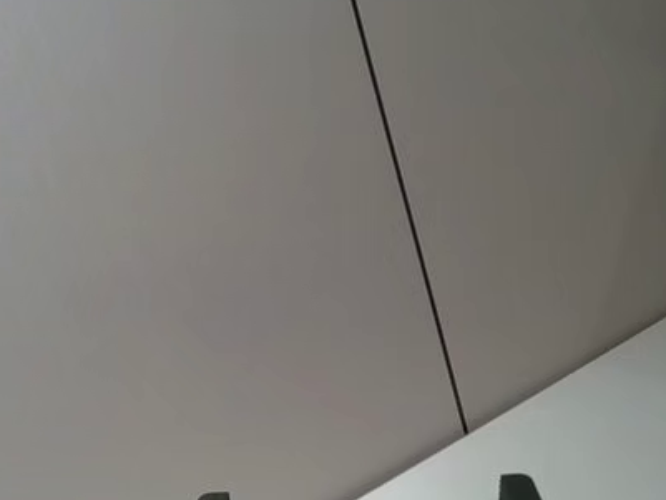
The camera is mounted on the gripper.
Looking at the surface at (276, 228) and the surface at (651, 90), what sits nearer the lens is the surface at (276, 228).
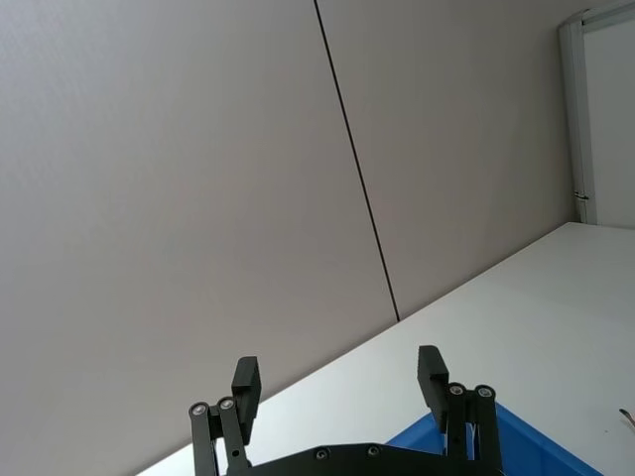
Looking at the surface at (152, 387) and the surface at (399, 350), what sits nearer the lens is the surface at (152, 387).
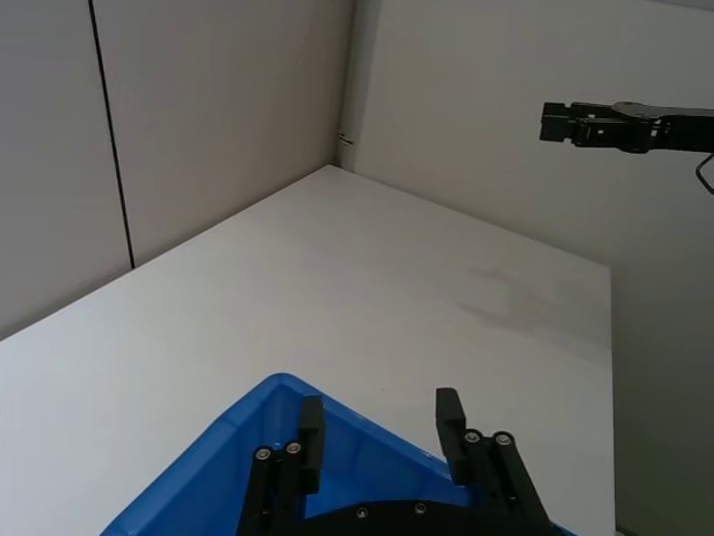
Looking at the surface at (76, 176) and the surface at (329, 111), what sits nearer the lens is the surface at (76, 176).
